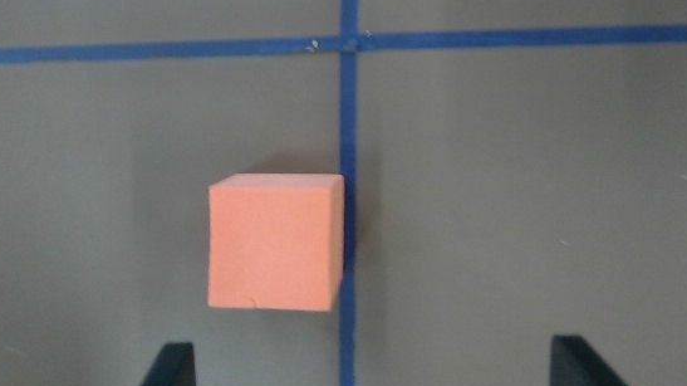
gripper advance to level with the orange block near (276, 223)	12 centimeters
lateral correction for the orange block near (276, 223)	left by 4 centimeters
